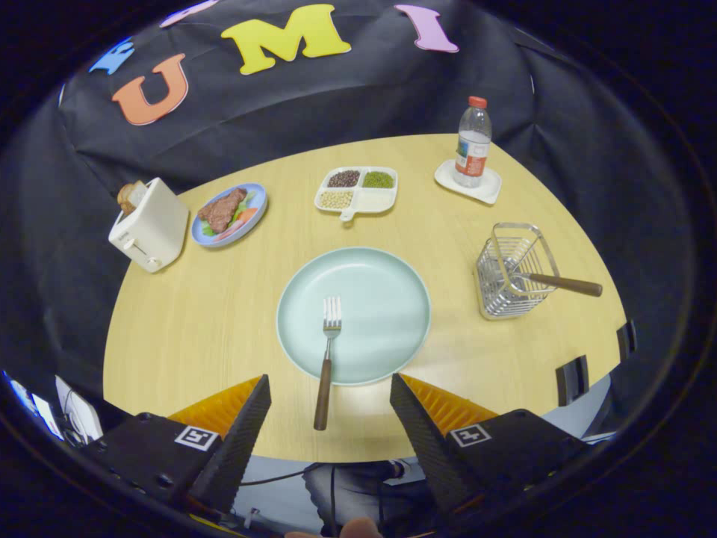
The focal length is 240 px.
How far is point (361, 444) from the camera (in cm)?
20.9
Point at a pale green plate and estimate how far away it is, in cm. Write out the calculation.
Position in the image: (389, 299)
Edges: (276, 316), (430, 316)
Apparent span = 430 - 276 = 154 px
Actual span ≈ 20.0 cm
Depth = focal length × actual span / apparent span = 240 × 20.0 / 154 = 31.2 cm
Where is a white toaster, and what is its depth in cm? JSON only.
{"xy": [150, 224], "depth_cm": 36.9}
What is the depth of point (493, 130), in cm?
62.6
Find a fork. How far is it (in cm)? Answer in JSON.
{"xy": [327, 352], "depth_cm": 28.0}
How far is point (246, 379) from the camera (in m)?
0.288
